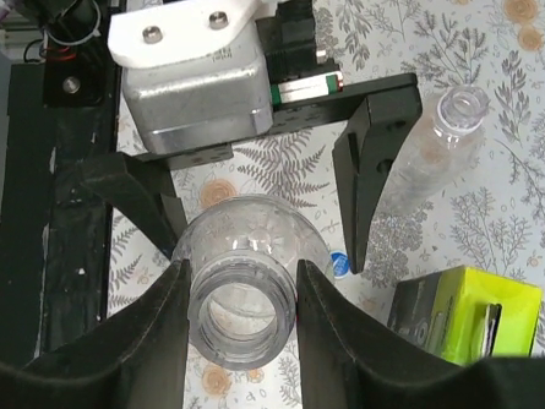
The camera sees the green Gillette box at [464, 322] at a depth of 0.31 meters.
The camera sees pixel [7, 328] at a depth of 0.49 meters.
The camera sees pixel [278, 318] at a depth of 0.13 meters.
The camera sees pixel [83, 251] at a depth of 0.51 meters.
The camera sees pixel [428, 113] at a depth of 0.35 meters.
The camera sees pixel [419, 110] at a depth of 0.19 meters.
